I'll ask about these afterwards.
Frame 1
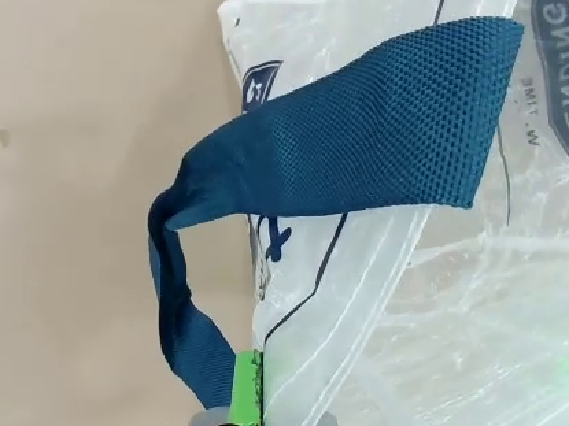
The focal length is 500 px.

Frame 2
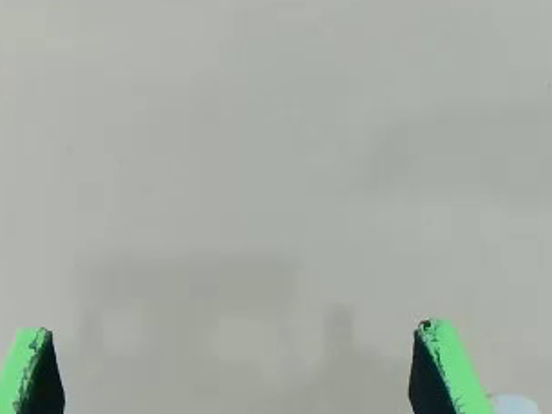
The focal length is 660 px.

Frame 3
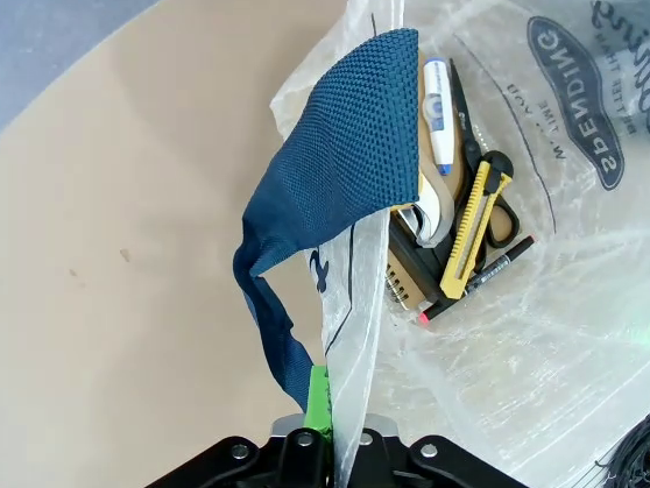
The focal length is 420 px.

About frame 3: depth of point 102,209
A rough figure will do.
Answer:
0.36 m
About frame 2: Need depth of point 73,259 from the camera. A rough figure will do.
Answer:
0.26 m
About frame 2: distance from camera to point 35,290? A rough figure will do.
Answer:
0.26 m
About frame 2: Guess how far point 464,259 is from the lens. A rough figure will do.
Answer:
0.25 m
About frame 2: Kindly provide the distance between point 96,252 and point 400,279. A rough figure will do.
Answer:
0.12 m
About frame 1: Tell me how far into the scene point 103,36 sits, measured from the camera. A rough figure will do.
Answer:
0.33 m
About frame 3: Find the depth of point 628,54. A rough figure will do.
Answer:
0.20 m
